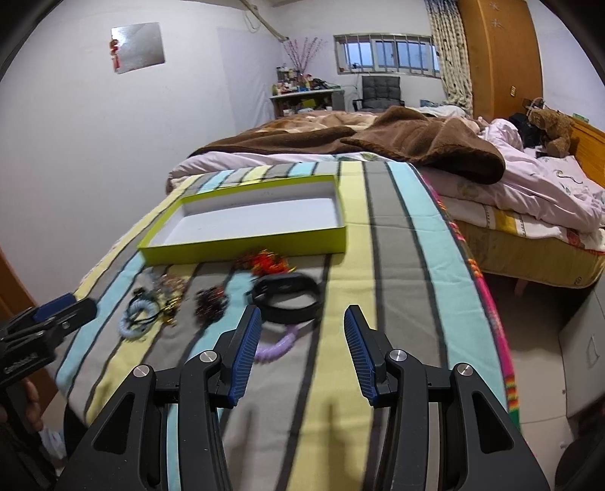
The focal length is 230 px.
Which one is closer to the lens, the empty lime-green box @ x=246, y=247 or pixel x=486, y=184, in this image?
The empty lime-green box @ x=246, y=247
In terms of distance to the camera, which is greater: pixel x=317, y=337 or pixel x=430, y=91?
Pixel x=430, y=91
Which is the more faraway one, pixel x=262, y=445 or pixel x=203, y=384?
Pixel x=262, y=445
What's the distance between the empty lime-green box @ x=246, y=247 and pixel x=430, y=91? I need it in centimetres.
271.8 centimeters
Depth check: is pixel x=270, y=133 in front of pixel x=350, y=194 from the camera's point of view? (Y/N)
N
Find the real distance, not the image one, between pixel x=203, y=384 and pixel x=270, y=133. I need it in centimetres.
97.9 centimeters
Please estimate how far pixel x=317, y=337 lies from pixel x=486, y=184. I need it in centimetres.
60.5 centimeters
